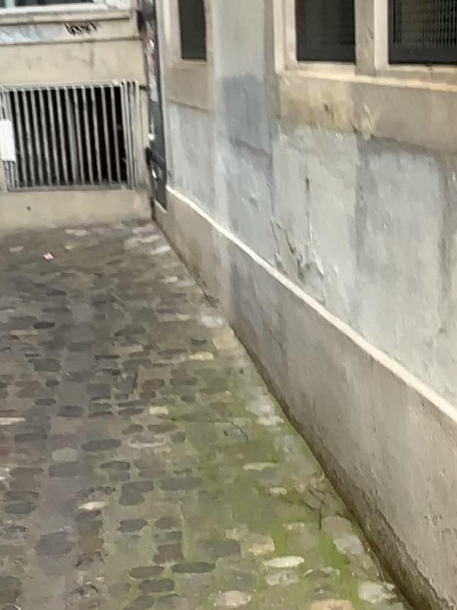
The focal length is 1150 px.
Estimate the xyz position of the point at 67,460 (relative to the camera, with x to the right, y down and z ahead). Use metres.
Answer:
(-0.47, 0.45, 3.34)

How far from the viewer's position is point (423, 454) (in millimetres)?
2396

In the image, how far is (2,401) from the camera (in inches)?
150

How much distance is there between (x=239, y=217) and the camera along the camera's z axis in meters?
4.01

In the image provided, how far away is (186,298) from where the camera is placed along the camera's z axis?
4.83 metres

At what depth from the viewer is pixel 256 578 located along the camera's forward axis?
2.66 metres

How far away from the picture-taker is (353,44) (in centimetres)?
273

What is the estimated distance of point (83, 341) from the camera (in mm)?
4358

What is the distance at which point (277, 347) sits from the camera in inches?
142

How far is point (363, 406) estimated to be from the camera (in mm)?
2765
